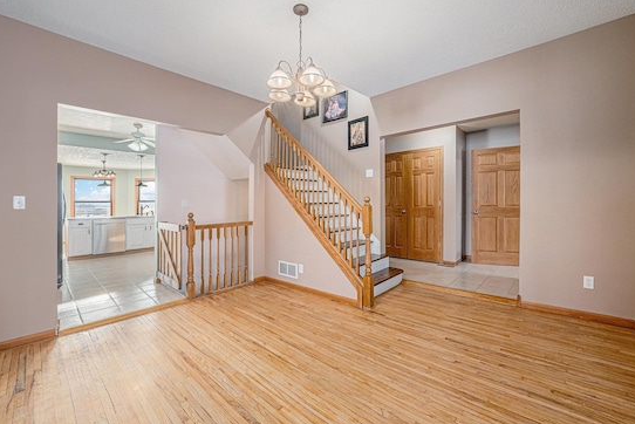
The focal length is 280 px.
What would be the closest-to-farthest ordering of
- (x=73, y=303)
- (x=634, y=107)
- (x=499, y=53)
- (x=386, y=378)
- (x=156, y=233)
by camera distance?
1. (x=386, y=378)
2. (x=634, y=107)
3. (x=499, y=53)
4. (x=73, y=303)
5. (x=156, y=233)

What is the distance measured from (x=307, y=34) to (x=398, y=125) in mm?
1838

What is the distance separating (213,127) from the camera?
386cm

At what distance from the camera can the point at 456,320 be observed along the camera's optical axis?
2.83 metres

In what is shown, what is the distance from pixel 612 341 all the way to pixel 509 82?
267 centimetres

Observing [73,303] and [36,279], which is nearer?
[36,279]

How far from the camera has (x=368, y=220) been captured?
3.20 meters

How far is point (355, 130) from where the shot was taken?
4.72 m

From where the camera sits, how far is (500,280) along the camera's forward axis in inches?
161

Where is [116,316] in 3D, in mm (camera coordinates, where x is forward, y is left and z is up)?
(3139, 2115, -1109)

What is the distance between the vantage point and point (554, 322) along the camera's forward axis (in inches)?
105

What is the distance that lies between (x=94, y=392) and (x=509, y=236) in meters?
5.86

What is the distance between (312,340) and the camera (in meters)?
2.52

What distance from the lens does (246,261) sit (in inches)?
178

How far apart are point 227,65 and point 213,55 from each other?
8.4 inches

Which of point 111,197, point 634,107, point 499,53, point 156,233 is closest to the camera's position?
point 634,107

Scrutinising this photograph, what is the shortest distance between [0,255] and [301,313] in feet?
8.75

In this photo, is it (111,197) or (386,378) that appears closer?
(386,378)

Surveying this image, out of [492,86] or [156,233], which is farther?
[156,233]

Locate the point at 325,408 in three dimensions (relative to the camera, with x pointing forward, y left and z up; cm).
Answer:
(168, -5, -115)

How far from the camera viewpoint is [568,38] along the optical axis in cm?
269

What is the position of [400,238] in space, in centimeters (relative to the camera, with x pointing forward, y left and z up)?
(578, -172, -54)

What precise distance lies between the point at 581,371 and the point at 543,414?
2.28 feet
